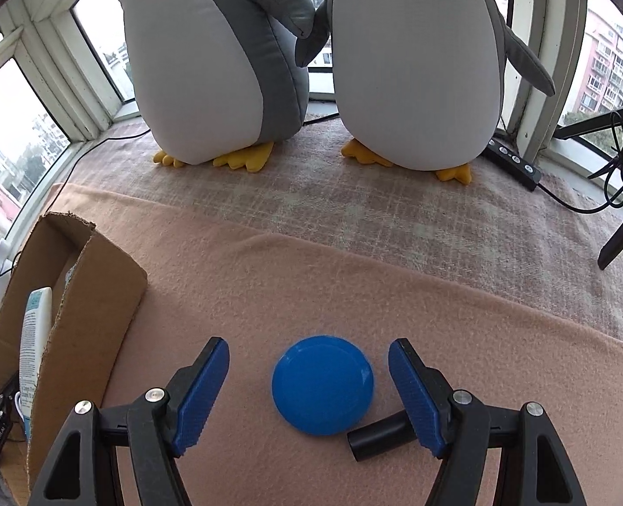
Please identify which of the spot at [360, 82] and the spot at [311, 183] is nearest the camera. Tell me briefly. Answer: The spot at [360, 82], by the look of it.
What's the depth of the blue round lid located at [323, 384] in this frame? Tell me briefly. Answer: Maybe 12 cm.
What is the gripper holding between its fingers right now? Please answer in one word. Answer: Nothing
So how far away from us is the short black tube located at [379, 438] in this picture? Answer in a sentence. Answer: The depth is 10 cm.
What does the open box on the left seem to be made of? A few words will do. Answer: Brown corrugated cardboard
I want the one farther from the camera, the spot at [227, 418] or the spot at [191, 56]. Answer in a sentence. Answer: I'd go with the spot at [191, 56].
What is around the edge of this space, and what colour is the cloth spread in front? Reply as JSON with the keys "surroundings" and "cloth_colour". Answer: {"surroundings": "windows", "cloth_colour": "pinkish brown"}
